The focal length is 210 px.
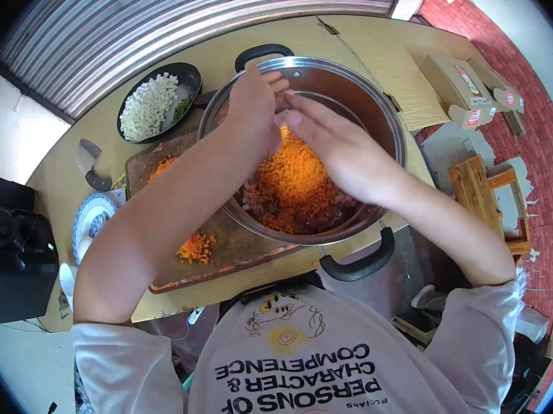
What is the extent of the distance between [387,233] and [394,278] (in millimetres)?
1385

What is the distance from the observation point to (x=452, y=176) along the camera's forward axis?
3.550 feet

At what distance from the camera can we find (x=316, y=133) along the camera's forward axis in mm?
162

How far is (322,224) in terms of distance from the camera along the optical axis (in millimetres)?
341

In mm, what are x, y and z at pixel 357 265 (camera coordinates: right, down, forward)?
(87, 62, 210)

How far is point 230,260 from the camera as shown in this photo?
0.35 metres

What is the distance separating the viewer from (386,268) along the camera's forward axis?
133.2 centimetres

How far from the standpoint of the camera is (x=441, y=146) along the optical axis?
1.23m

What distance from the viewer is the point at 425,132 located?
134.7 centimetres

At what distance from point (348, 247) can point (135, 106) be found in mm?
549

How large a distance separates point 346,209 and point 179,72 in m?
0.53

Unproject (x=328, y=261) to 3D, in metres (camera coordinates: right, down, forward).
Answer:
(0.055, 0.058, 0.216)

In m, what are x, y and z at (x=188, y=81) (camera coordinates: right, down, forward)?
(-0.225, -0.316, 0.433)

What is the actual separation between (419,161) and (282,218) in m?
0.34

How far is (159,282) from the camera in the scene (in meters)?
0.34

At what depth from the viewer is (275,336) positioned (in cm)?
22.6
